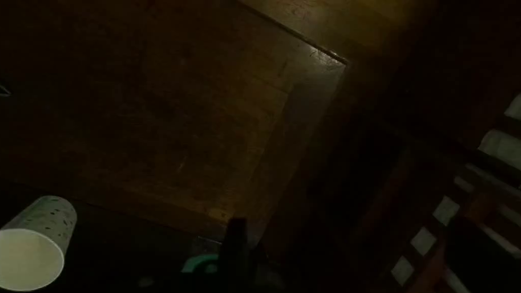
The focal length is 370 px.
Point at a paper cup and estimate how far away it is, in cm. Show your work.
Pixel: (21, 251)
Edges: (12, 219), (55, 278)
Span in the image = √((55 − 12)² + (278 − 219)²) = 73 px
Physical span ≈ 8.5 cm
Depth = focal length × physical span ÷ span in the image = 370 × 8.5 ÷ 73 = 43.1 cm
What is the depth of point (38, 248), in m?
0.499
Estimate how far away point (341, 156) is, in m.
1.367
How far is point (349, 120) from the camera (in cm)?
134.4
